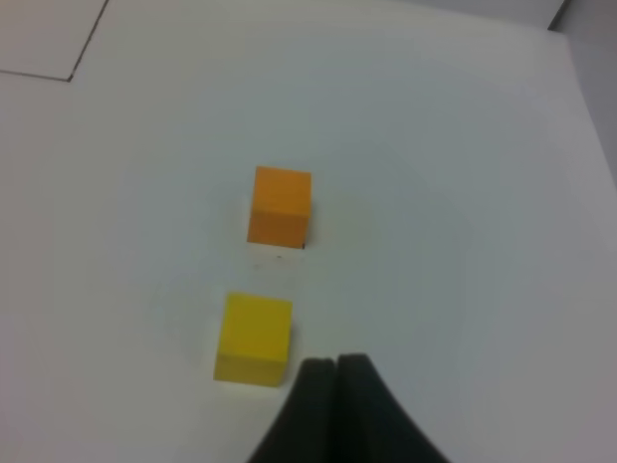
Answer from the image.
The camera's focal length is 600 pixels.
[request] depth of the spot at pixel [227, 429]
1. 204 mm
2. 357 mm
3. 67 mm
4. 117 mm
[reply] 2
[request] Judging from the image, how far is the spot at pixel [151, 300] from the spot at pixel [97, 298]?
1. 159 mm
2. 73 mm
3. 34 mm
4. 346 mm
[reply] 3
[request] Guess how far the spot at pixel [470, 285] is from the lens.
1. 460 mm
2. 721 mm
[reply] 1
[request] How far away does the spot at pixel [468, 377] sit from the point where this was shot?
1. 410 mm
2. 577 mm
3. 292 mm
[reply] 1
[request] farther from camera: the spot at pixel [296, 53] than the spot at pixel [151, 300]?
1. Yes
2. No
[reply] 1
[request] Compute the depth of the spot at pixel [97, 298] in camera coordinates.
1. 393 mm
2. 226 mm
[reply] 1
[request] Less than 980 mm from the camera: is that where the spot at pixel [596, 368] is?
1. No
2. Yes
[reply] 2
